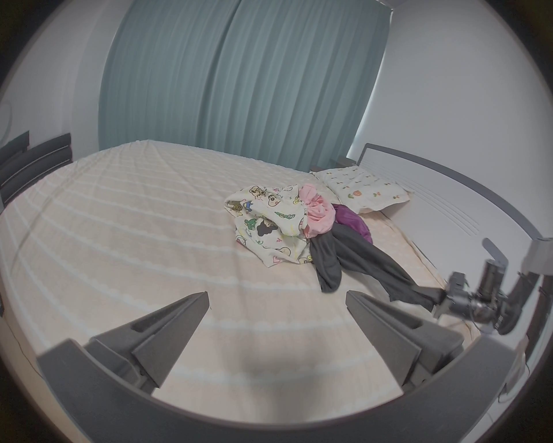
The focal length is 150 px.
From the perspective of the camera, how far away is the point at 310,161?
1594 millimetres

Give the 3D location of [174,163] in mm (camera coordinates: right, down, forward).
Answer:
(-537, -307, 670)

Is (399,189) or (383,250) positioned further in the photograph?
(399,189)

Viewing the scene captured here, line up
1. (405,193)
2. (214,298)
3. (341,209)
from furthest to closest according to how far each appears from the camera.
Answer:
(405,193), (341,209), (214,298)

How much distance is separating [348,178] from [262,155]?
92.5 cm

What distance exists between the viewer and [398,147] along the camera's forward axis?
31.52 inches

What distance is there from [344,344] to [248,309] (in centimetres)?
18.3

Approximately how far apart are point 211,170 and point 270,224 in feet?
1.805

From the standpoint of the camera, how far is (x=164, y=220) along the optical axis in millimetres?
333

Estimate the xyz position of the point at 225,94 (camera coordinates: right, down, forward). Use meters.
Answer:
(-0.490, -1.237, 1.146)

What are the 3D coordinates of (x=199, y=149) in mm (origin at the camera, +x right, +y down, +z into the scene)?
(-622, -586, 1067)

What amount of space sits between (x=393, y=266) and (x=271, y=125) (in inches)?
60.51

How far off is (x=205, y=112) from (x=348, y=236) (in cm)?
168.1

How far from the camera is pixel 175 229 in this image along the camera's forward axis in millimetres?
321

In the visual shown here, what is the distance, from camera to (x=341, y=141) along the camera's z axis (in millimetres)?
1467

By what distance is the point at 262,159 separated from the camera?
1539 millimetres

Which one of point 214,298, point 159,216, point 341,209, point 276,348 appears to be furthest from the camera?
point 341,209

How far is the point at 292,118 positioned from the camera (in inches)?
51.93

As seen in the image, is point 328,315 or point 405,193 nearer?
point 328,315

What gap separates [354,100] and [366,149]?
2.047 ft

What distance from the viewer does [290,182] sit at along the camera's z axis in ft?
2.880

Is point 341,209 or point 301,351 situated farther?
point 341,209

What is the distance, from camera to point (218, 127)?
4.339 feet
